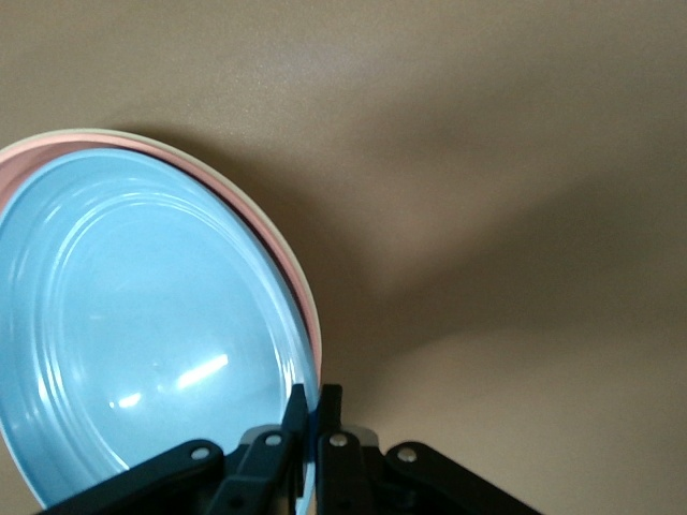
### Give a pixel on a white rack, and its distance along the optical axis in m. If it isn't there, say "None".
None

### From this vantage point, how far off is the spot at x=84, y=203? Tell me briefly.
Roughly 0.160m.

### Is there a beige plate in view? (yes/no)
Yes

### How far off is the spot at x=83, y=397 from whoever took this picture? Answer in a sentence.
That's 0.181m.

